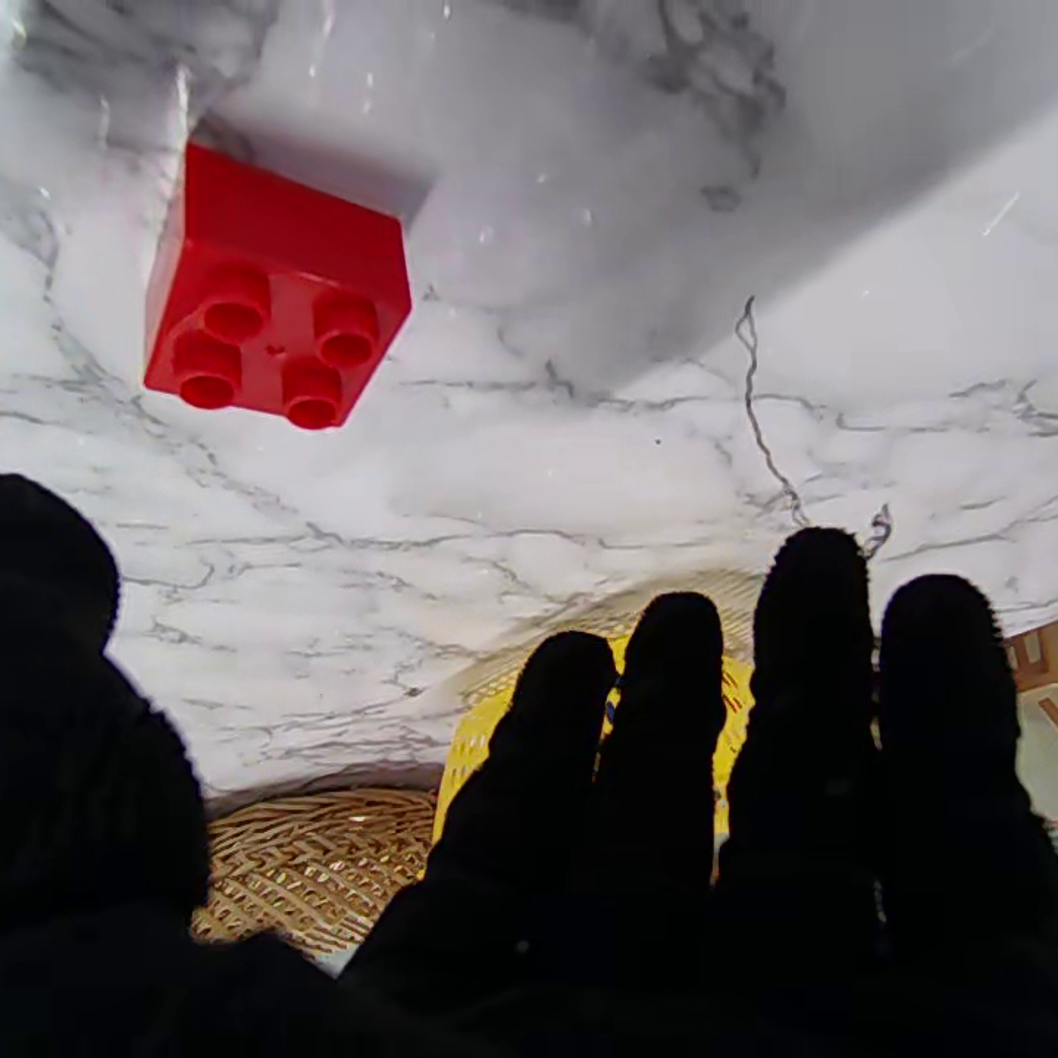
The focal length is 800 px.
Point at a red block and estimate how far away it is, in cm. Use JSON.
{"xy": [279, 291], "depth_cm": 11.0}
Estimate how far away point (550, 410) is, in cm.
18.3
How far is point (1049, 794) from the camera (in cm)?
72.3
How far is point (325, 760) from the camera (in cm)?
39.3
